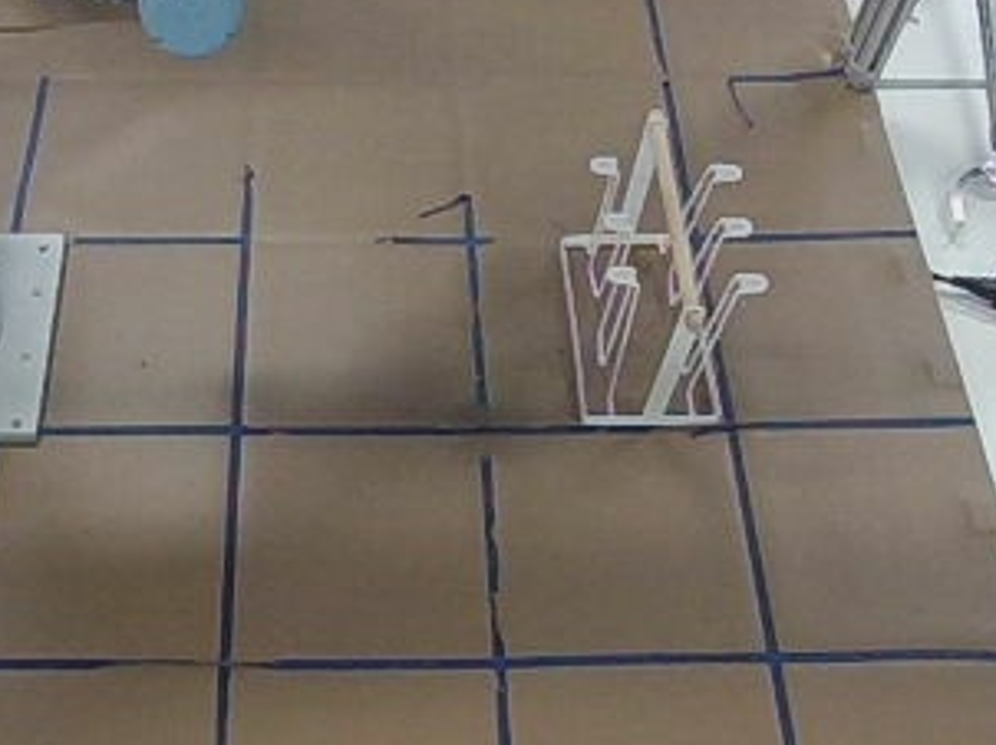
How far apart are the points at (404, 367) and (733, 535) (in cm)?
35.4
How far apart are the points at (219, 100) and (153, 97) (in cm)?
7.6
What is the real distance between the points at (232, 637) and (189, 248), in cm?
44.8
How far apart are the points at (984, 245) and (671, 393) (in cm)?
50.2
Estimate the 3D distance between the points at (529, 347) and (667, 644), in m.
0.335
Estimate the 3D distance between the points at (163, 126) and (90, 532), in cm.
51.8
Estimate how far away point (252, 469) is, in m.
1.155
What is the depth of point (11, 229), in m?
1.294
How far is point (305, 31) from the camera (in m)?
1.456
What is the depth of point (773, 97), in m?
1.396
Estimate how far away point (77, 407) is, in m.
1.194
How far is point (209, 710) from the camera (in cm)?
104.0
